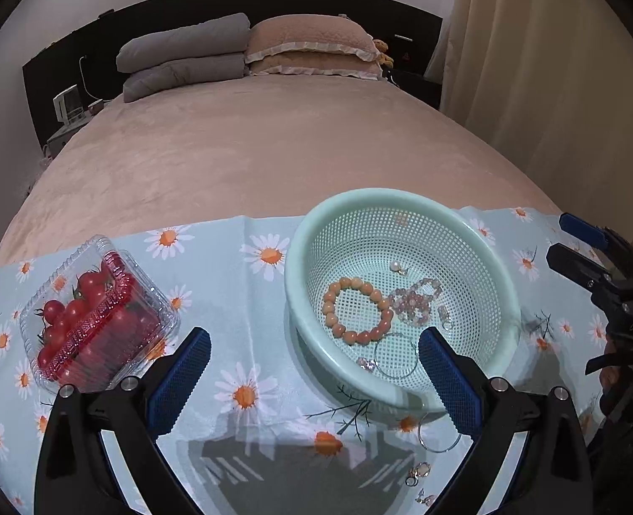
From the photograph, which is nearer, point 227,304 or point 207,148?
point 227,304

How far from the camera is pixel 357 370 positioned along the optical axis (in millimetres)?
136

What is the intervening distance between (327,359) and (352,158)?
0.382 meters

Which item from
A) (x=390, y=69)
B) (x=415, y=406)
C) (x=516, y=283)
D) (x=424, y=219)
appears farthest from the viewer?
(x=390, y=69)

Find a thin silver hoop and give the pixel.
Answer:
[396, 355]

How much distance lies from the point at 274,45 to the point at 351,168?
3.306 ft

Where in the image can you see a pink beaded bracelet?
(415, 303)

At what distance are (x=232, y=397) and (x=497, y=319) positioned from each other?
237mm

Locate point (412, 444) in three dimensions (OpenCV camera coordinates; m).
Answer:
(0.081, 0.158, 0.167)

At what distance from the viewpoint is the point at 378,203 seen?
25.2 cm

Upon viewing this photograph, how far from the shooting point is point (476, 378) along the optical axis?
0.223 ft

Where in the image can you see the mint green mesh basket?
[398, 202]

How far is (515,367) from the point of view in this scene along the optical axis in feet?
0.704

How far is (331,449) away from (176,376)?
14.9 centimetres

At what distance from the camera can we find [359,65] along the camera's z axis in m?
1.030

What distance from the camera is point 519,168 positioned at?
96.8cm

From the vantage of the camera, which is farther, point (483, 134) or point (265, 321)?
point (483, 134)

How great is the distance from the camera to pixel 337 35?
0.907m

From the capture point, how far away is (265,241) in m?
0.284

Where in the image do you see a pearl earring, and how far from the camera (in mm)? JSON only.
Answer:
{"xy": [398, 268], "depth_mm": 279}

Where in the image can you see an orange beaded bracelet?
(358, 310)

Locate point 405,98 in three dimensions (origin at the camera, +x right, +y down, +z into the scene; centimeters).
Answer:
(36.2, -64.0, 86.3)
